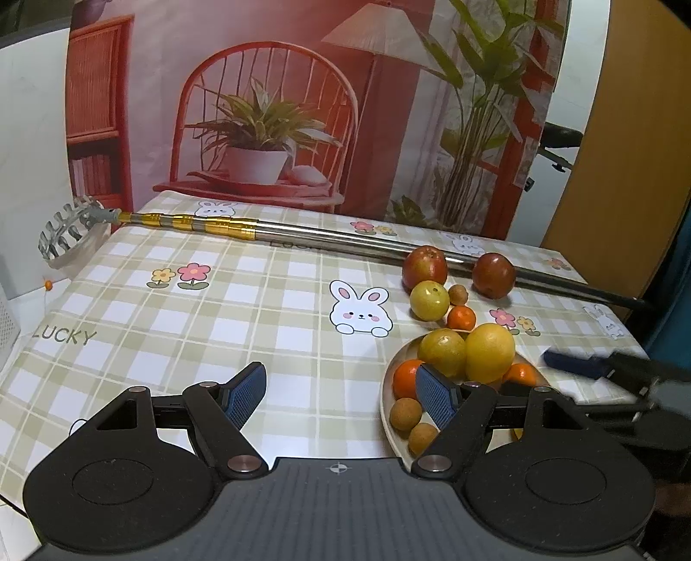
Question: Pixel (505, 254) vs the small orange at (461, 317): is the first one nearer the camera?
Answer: no

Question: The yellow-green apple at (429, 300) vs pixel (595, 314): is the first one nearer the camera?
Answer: yes

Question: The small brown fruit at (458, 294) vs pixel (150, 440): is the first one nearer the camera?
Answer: no

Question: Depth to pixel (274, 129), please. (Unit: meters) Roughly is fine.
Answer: 0.63 m, roughly.

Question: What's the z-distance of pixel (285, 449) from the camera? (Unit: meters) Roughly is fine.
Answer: Maybe 0.22 m.

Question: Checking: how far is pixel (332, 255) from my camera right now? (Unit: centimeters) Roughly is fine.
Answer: Maybe 45 cm.

